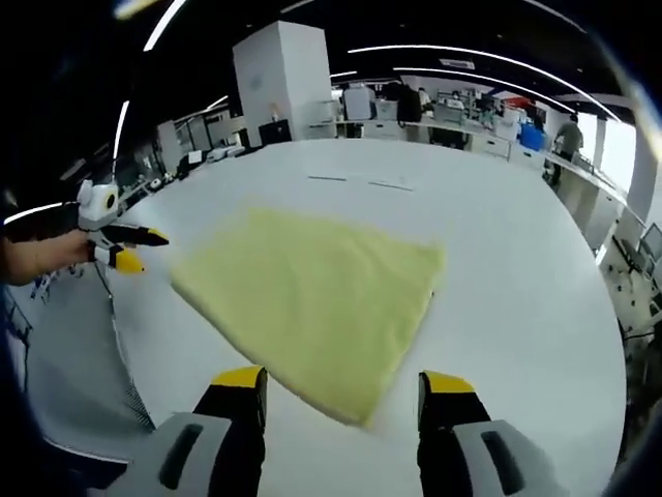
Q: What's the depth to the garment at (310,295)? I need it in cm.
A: 24.2 cm, roughly.
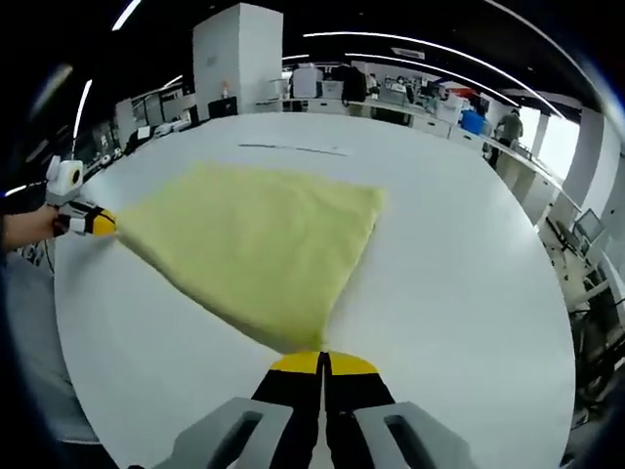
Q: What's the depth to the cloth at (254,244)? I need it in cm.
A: 19.5 cm, roughly.
